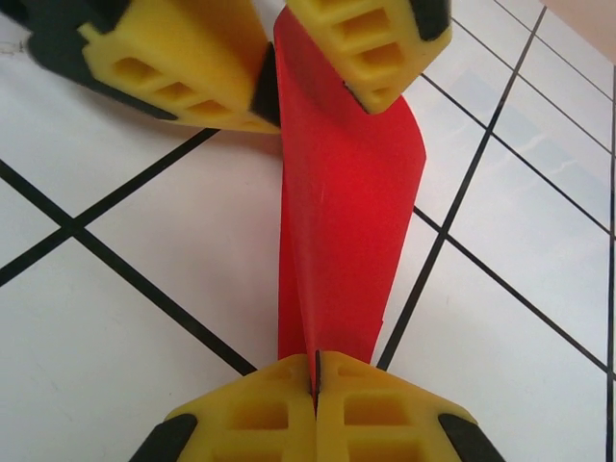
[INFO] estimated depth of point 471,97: 241mm
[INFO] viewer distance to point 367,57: 87mm
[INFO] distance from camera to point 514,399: 142mm
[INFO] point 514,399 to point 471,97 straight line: 181mm
